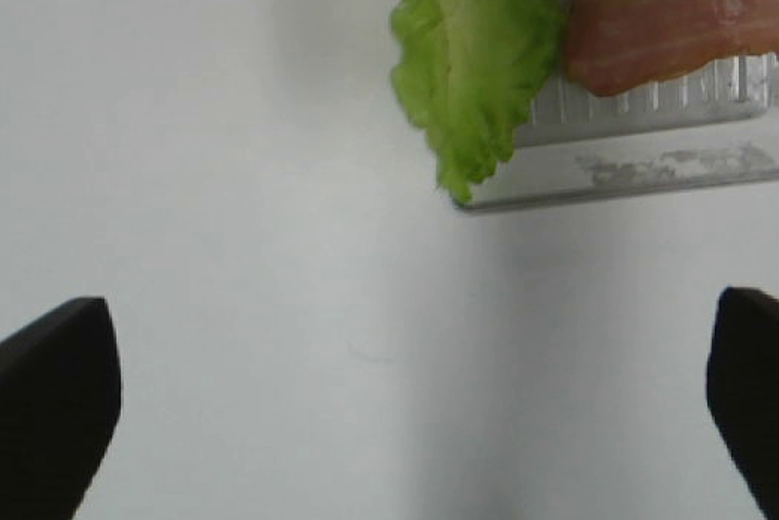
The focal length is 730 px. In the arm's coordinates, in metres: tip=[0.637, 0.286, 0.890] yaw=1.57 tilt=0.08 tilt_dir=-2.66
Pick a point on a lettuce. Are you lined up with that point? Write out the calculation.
Lettuce: at (473, 20)
Spot straight below the gripper: (421, 125)
Error right in the picture ≈ 0.016 m
Error up in the picture ≈ 0.036 m
Picture right, in the arm's axes = (cos(yaw), sin(yaw)) = (cos(1.57), sin(1.57)) = (0.001, 1.000)
Picture up, in the arm's axes = (-sin(yaw), cos(yaw)) = (-1.000, 0.001)
Move = error right * picture right + error up * picture up = 0.016 * (0.001, 1.000) + 0.036 * (-1.000, 0.001) = (-0.036, 0.016) m
New position = tip + move = (0.637, 0.286) + (-0.036, 0.016) = (0.601, 0.302) m
Length of the move = sqrt((-0.036)^2 + 0.016^2) = 0.039 m
Lined up (within 0.02 m)? 0.039 >= 0.02, so no
